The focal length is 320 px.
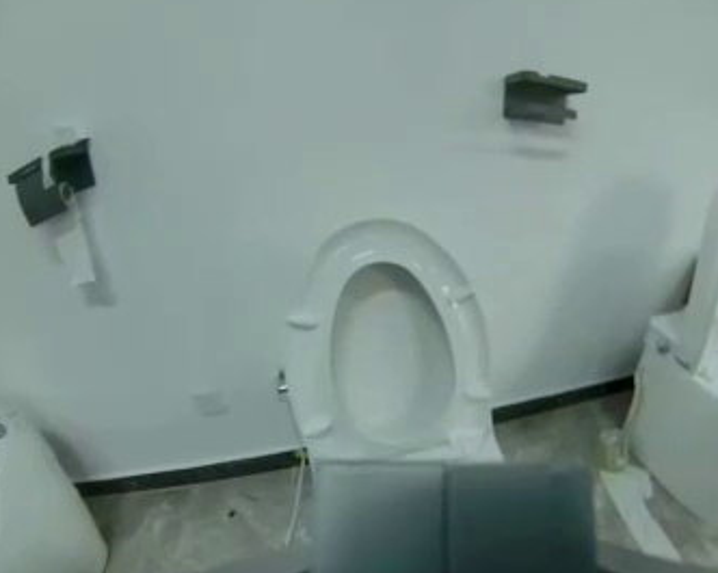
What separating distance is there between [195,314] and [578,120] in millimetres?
1075

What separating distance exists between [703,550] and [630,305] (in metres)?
0.849

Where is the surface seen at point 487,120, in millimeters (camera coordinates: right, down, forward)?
(273, -399, 712)

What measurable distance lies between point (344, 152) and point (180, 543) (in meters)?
1.206

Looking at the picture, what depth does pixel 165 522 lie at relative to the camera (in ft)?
2.947

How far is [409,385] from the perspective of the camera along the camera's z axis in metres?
0.569

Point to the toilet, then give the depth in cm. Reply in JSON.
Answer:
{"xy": [388, 351], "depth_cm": 55.8}

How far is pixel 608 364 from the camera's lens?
3.230 ft

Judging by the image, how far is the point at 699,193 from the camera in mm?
755

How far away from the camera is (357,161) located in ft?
2.426

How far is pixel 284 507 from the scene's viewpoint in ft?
2.912

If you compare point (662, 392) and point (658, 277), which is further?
point (658, 277)

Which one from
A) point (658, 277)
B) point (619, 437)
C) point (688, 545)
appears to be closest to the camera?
point (688, 545)

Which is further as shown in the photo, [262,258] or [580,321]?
[580,321]

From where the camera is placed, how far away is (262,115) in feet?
2.291

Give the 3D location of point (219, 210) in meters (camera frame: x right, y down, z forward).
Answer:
(-0.313, -0.175, 0.758)

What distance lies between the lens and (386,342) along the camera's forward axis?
556 millimetres

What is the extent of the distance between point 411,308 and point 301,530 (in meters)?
0.763
